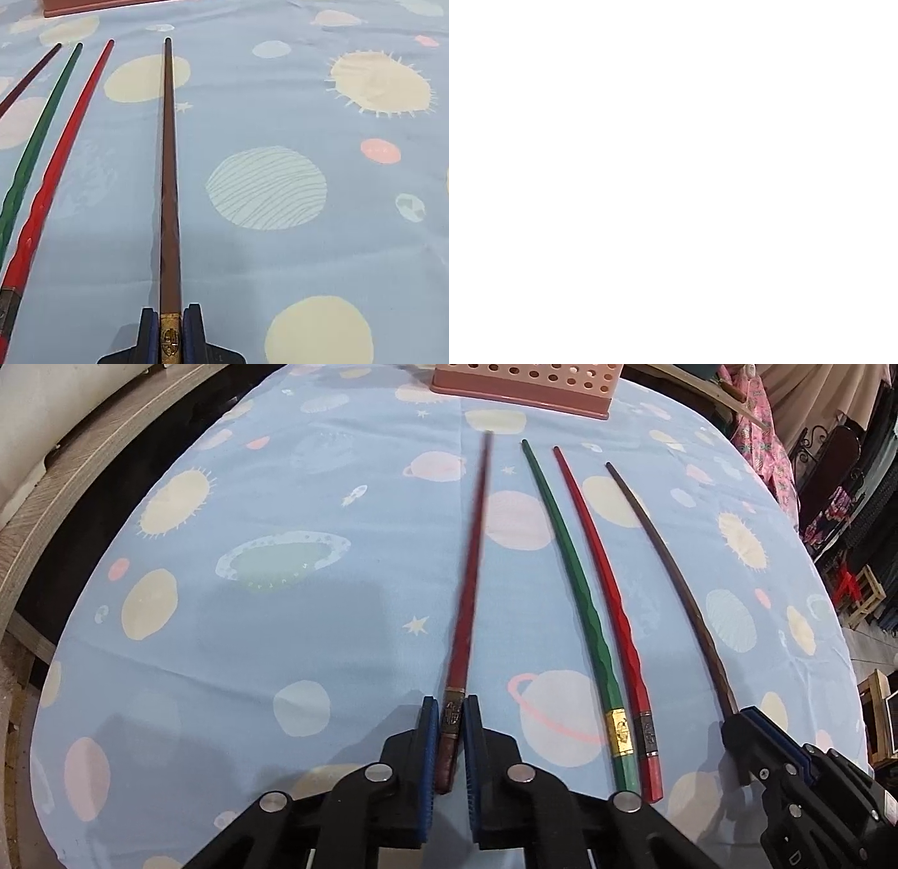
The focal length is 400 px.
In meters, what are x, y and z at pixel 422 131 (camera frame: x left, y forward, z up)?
(-0.101, 0.186, 0.028)

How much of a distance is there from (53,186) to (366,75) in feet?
0.596

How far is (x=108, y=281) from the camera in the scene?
0.138 meters

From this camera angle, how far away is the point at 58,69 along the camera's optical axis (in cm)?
25.5

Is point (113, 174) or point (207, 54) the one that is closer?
point (113, 174)

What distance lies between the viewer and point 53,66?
259 millimetres

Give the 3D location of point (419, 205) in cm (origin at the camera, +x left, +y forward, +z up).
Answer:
(-8.2, 15.4, -0.8)

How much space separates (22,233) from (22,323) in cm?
3.9

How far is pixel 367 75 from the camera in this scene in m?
0.222

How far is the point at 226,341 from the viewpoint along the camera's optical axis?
12.0 centimetres

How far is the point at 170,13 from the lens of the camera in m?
0.299

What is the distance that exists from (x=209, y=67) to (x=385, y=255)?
0.497ft

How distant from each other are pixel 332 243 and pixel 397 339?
4.3 cm

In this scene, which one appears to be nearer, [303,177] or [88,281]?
[88,281]

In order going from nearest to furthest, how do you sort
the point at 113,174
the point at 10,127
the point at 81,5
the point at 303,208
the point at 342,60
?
the point at 303,208 → the point at 113,174 → the point at 10,127 → the point at 342,60 → the point at 81,5

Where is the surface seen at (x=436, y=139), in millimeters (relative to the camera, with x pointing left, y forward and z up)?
(-107, 182, 23)

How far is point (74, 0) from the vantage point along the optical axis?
33.5 centimetres

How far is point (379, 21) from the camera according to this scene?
0.908ft

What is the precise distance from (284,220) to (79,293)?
0.082 meters

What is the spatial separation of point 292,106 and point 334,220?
0.074 meters

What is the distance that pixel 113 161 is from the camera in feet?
0.598

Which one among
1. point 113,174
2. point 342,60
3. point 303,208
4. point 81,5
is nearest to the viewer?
point 303,208

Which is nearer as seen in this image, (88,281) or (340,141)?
(88,281)
